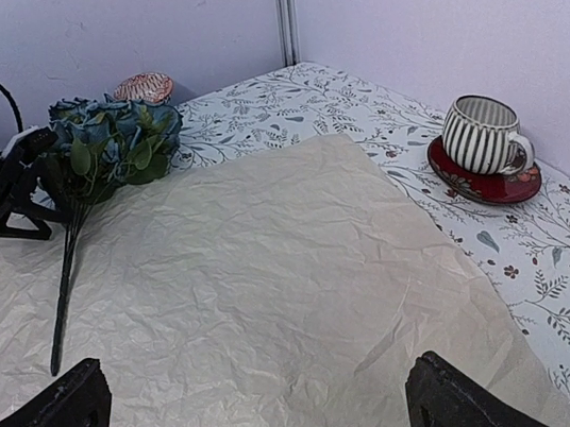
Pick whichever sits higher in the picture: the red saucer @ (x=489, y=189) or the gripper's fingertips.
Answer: The red saucer @ (x=489, y=189)
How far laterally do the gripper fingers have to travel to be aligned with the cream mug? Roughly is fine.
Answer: Right 10 inches
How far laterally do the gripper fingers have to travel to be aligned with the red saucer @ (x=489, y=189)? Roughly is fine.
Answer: Right 11 inches
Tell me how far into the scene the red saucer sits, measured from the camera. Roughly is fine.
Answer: ~15 inches
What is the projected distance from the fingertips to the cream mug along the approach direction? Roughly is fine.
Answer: ~11 inches
